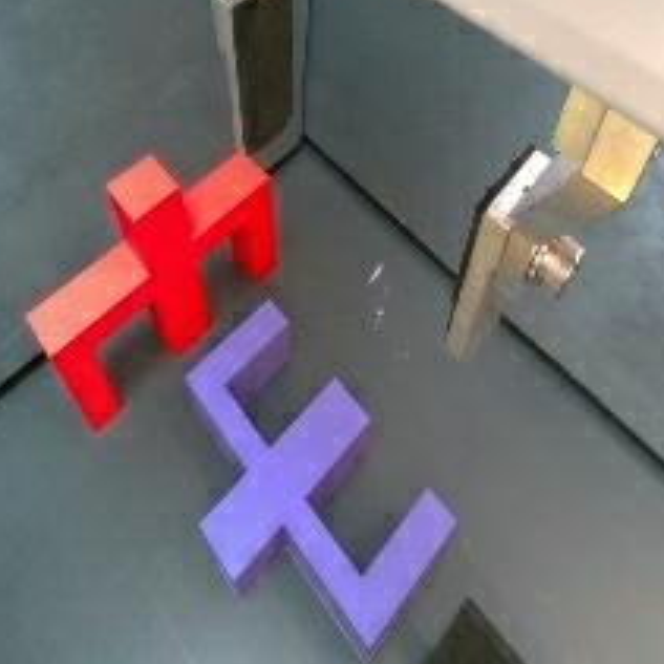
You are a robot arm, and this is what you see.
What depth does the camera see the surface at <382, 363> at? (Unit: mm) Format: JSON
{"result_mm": 342}
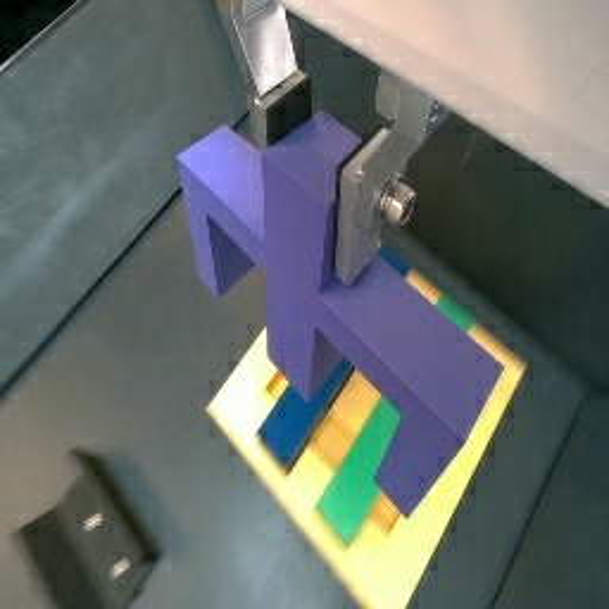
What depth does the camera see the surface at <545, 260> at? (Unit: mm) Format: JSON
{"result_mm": 382}
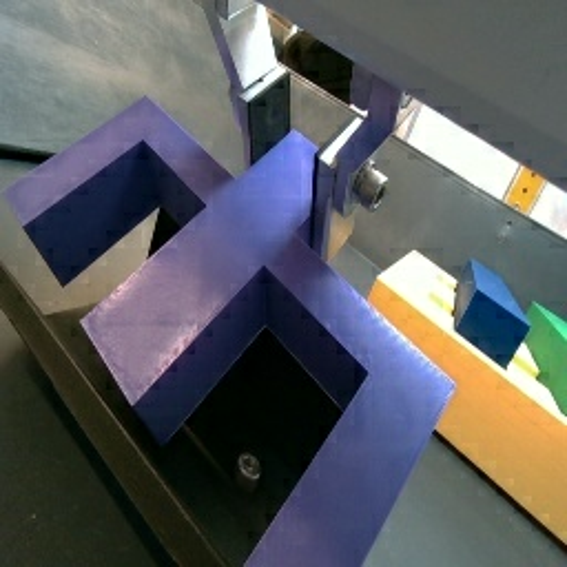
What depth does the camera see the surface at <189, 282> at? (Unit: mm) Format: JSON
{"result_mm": 112}
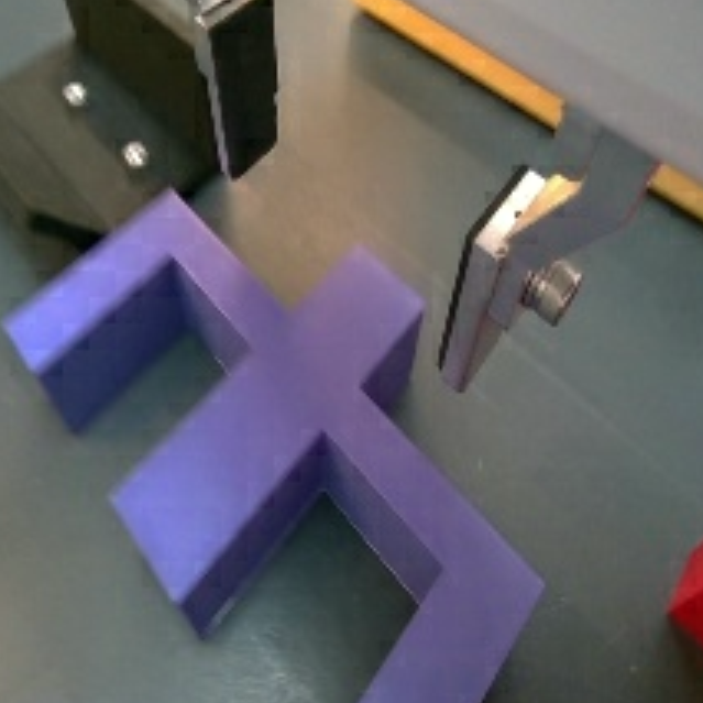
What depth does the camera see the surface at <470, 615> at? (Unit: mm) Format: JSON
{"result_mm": 127}
